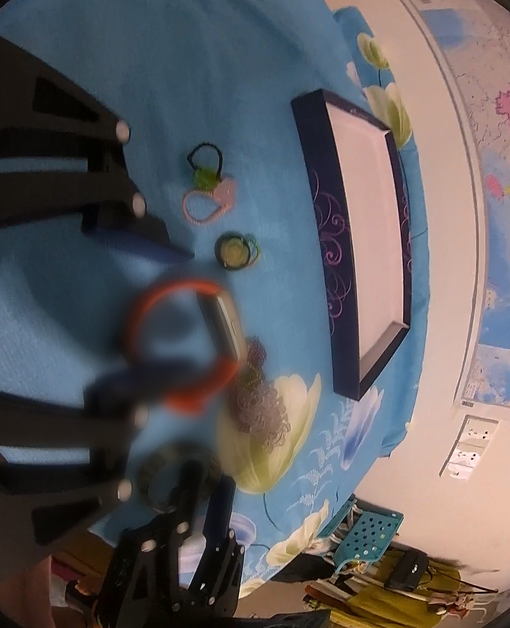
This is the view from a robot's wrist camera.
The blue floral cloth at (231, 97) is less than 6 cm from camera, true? No
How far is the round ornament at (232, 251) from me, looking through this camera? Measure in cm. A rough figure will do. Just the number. 14
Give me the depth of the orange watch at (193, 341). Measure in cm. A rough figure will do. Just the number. 14
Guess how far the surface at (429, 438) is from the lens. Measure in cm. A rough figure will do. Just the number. 48
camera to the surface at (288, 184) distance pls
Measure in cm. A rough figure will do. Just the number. 17
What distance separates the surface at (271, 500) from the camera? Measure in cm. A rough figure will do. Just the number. 22
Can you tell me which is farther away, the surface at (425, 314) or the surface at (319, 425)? surface at (425, 314)
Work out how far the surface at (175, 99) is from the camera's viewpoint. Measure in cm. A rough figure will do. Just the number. 10
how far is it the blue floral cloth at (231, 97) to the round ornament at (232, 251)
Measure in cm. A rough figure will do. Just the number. 11
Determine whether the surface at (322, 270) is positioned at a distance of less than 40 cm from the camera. Yes
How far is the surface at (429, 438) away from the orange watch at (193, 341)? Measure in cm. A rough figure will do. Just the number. 64
